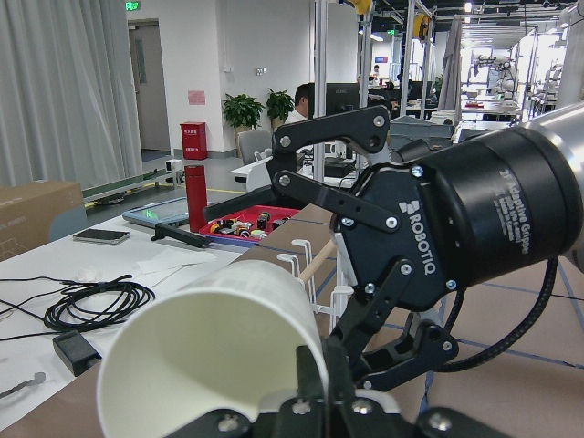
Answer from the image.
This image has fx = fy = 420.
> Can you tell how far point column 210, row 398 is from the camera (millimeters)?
~192 mm
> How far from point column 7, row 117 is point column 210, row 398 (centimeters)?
~397.1 cm
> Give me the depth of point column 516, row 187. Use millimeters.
~197 mm
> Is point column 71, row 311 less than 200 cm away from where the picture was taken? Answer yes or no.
yes
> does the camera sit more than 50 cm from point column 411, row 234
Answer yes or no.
no
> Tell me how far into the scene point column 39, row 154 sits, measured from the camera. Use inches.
~142.5 in
